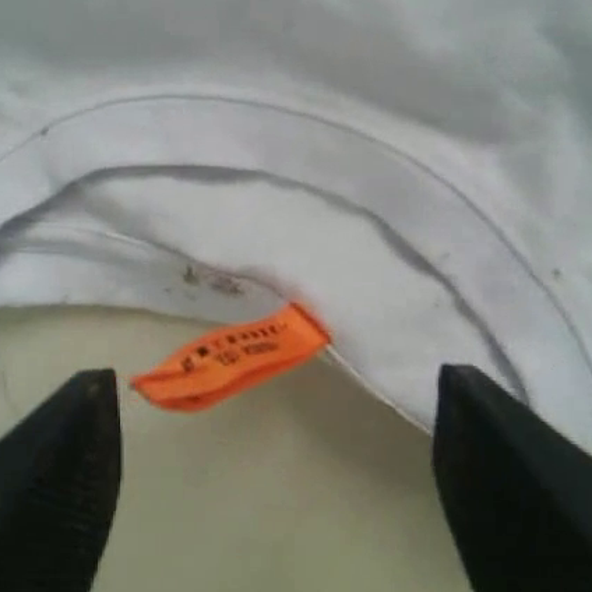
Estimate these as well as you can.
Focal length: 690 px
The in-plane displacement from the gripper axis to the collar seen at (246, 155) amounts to 0.8 cm left and 2.5 cm up.
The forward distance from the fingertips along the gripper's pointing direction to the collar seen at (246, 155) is 8.5 cm.
